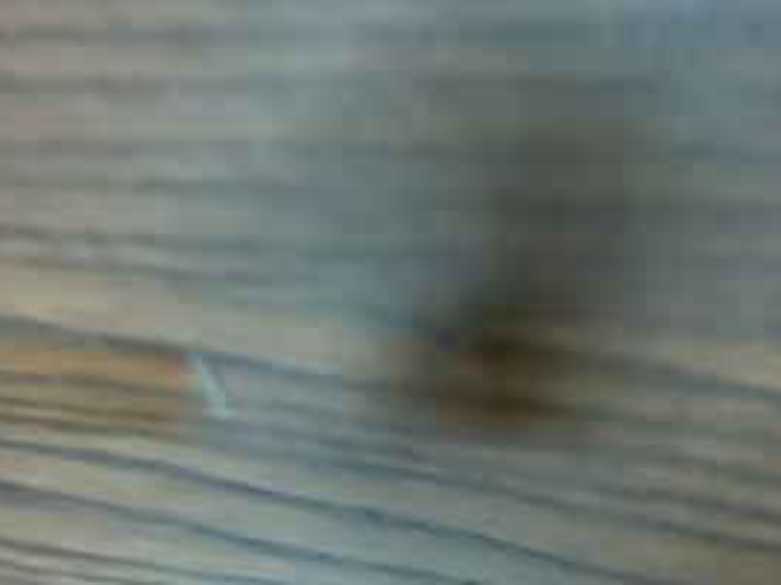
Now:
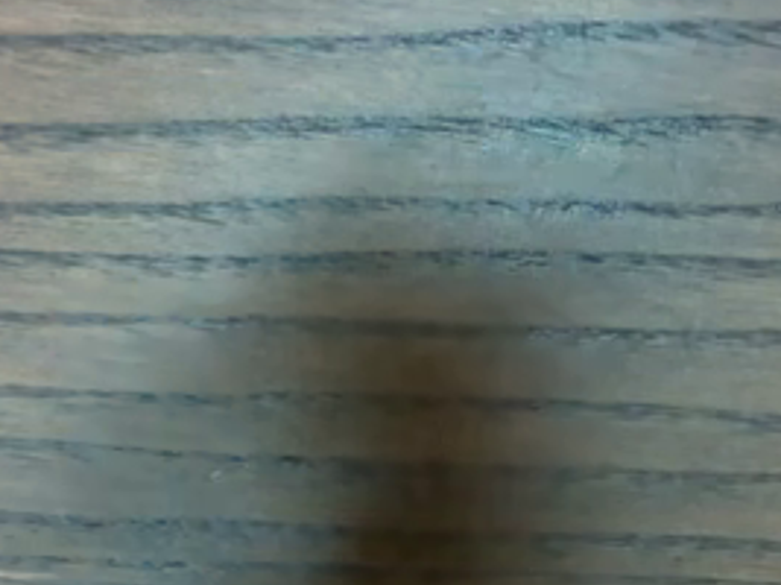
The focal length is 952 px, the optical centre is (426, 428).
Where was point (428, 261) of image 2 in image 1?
[613, 29]
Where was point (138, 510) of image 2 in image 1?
[376, 241]
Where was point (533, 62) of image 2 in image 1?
out of view
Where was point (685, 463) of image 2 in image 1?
out of view
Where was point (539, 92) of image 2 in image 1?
out of view
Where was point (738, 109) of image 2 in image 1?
out of view
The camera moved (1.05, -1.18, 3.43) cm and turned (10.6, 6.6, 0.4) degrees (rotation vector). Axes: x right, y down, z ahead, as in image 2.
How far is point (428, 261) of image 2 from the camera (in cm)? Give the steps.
Match in image 1: (613, 29)
Lens distortion: small
With the camera's turn undone = (613, 29) rotated by (-10.6, -6.6, -0.4) degrees = (492, 227)
Parallax in x = 492 - 428 = 64 px
Pixels from centre = 492 - 426 = 66 px
Depth = (focal length * move right - pixels from centre * move ahead) / parallax = (952 * 1.05 - 66 * 3.43) / 64 = (999.6 - 226.38) / 64 = 773.22 / 64 = 12.1 cm
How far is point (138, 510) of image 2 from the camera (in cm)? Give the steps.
Match in image 1: (376, 241)
Lens distortion: small
With the camera's turn undone = (376, 241) rotated by (-10.6, -6.6, -0.4) degrees = (266, 419)
Parallax in x = 266 - 138 = 128 px
Pixels from centre = 266 - 426 = -160 px
Depth = (focal length * move right - pixels from centre * move ahead) / parallax = (952 * 1.05 - (-160) * 3.43) / 128 = (999.6 - (-548.8)) / 128 = 1548.4 / 128 = 12.1 cm
